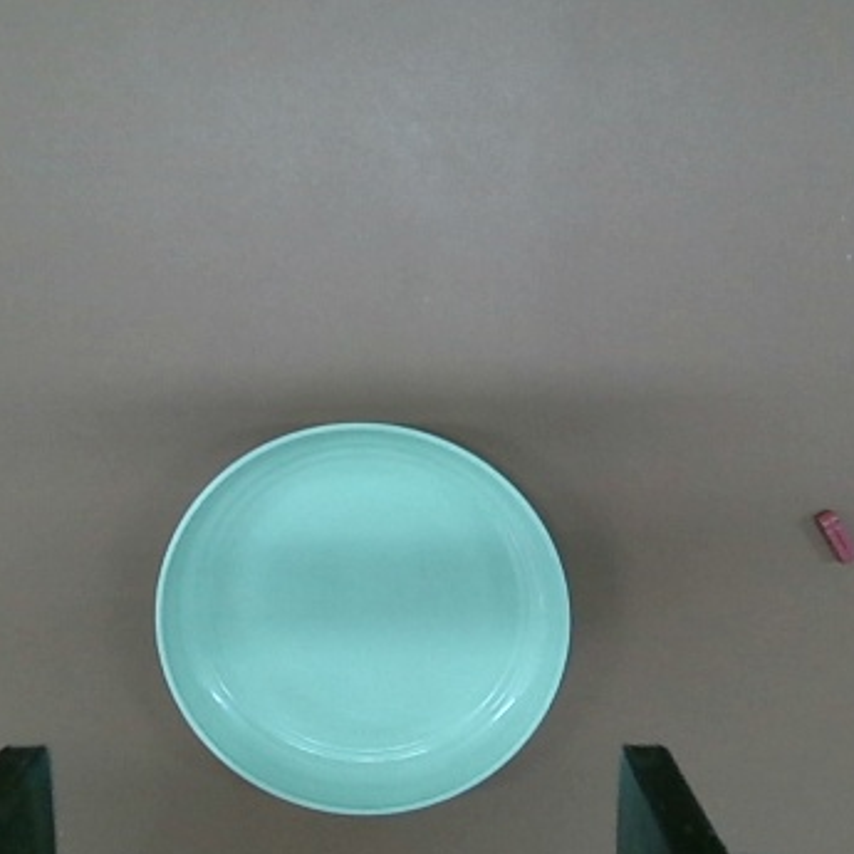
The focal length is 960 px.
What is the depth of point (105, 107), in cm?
44.6
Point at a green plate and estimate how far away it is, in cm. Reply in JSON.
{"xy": [360, 610], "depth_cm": 48.1}
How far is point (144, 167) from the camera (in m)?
0.450
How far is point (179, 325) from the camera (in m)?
0.462
